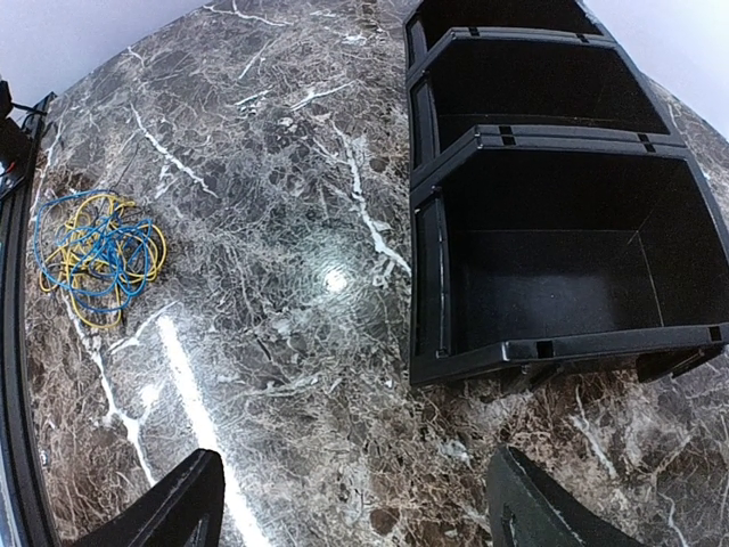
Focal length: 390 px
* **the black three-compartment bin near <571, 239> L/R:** right
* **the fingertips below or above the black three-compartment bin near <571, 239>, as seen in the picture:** below
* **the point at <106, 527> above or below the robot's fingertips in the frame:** below
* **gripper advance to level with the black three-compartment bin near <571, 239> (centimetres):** 16
